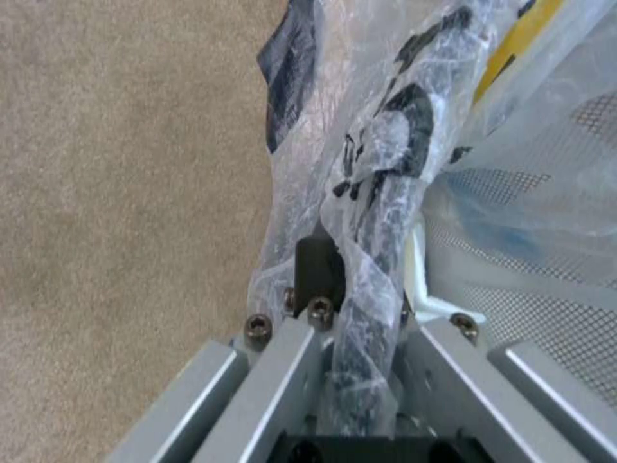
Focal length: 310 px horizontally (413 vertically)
Would the spot at (91,72) be more than 190 mm from the camera in this shot? Format: JSON
Answer: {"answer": true}
Find the depth of the spot at (22,422). In millimetres, please. Format: JSON
Answer: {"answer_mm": 330}
In three-dimensional space, how far apart are the spot at (22,422) and the spot at (436,365) (millimetres)? Format: JSON
Answer: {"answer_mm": 437}
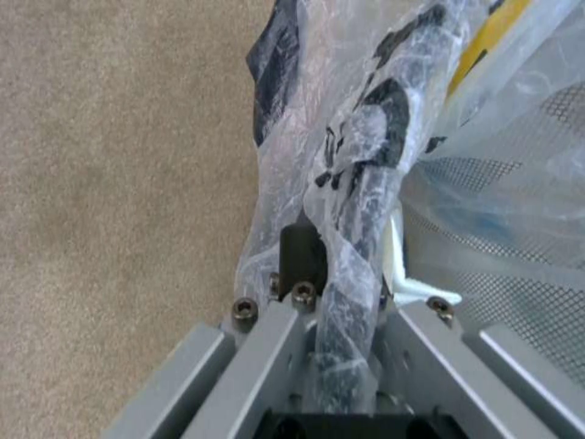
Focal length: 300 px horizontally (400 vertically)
Would the spot at (117,277) be more than 600 mm from the camera in this shot? Format: JSON
Answer: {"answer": false}
Find the depth of the spot at (60,74). In millimetres, please. Format: JSON
Answer: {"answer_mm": 356}
In three-dimensional space, how far apart are the spot at (194,57) and the spot at (117,277) (millimetres)? Format: JSON
Answer: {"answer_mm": 233}
